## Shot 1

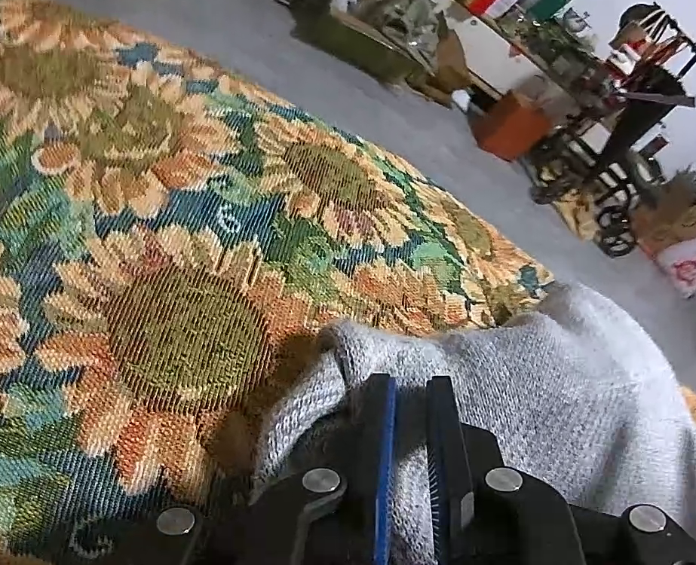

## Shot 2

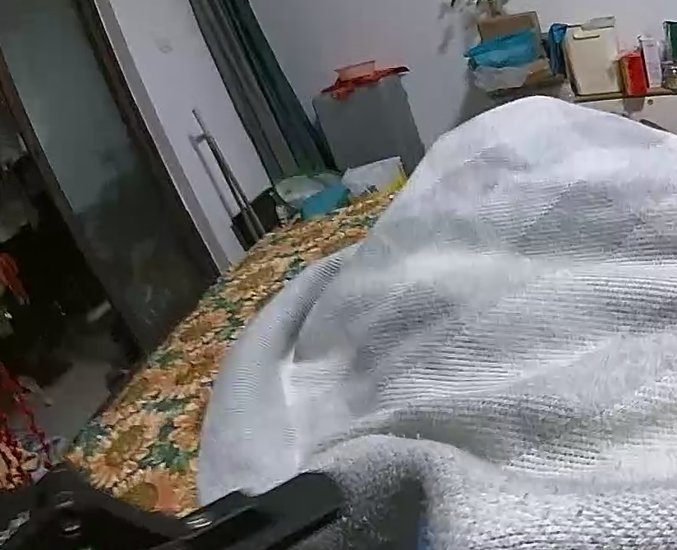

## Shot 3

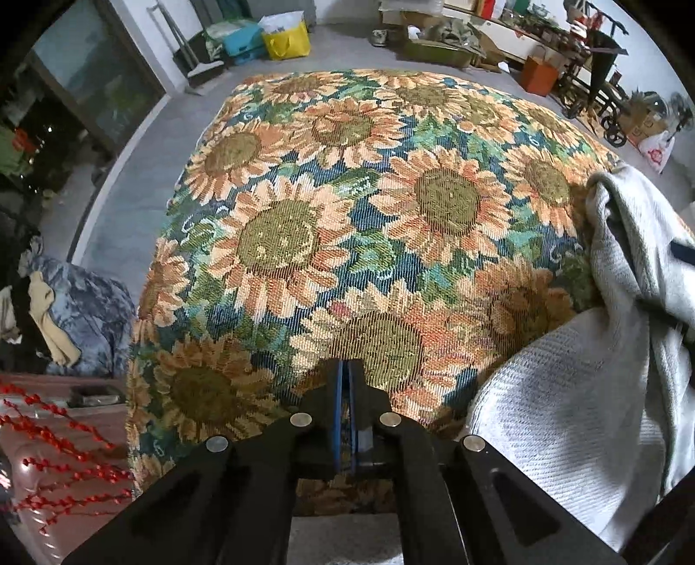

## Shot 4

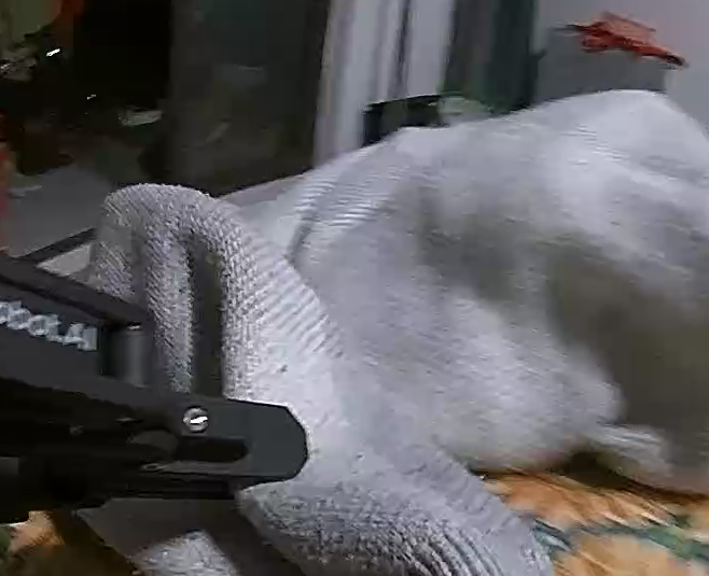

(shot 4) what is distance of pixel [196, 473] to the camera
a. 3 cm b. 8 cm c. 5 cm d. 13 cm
d. 13 cm

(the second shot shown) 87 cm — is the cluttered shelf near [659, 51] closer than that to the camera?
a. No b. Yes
a. No

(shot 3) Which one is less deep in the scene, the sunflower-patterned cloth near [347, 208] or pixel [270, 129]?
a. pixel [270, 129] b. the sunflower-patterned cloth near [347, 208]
b. the sunflower-patterned cloth near [347, 208]

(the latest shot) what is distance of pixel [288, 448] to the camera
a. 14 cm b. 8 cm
a. 14 cm

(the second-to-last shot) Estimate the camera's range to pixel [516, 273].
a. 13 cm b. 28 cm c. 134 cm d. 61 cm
a. 13 cm

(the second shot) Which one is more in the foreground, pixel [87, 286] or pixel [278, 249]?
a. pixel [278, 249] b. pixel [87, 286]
a. pixel [278, 249]

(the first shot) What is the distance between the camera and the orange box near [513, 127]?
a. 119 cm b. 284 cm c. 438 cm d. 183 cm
d. 183 cm

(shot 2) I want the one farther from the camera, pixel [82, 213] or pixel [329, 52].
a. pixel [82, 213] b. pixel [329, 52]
b. pixel [329, 52]

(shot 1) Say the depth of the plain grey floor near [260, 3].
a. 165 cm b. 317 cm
a. 165 cm

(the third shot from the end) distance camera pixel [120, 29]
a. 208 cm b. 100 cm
a. 208 cm

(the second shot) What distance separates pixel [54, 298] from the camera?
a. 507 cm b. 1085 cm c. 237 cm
c. 237 cm

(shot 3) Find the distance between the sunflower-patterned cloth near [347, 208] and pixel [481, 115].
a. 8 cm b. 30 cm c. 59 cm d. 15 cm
d. 15 cm

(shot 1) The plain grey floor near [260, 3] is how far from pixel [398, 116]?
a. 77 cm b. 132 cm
a. 77 cm

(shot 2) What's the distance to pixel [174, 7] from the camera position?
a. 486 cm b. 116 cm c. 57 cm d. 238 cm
d. 238 cm

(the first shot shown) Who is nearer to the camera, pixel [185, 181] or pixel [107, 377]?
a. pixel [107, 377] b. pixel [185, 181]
a. pixel [107, 377]

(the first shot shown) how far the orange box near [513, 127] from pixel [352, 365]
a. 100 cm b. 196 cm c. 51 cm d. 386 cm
b. 196 cm

